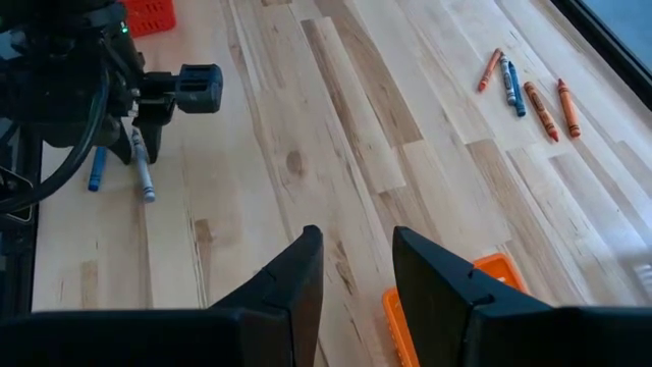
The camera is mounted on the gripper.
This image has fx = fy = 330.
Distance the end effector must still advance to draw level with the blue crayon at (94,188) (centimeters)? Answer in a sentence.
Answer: The blue crayon at (94,188) is 20.4 cm ahead.
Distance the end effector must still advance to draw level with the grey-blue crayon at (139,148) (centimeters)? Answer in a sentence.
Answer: The grey-blue crayon at (139,148) is 24.1 cm ahead.
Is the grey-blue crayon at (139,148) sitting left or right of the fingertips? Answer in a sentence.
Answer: That's left.
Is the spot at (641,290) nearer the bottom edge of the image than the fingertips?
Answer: Yes.
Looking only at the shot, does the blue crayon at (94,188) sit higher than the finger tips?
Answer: Yes.
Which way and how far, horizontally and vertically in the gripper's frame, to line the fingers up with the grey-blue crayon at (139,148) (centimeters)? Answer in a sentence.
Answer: It's 21.6 cm to the left and 3.2 cm down in the gripper's frame.
